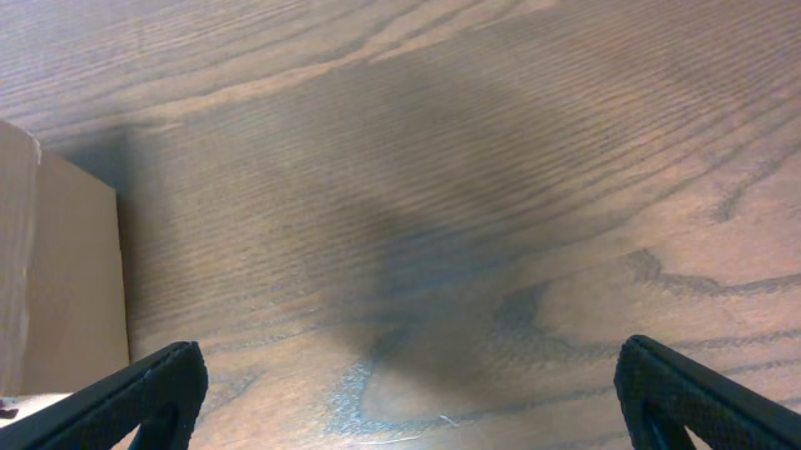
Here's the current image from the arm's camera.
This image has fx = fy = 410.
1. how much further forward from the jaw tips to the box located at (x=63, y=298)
0.090 m
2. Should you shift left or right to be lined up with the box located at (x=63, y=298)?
Left
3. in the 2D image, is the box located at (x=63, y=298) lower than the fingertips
No
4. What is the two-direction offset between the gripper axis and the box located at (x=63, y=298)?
Left: 0.163 m, down: 0.043 m
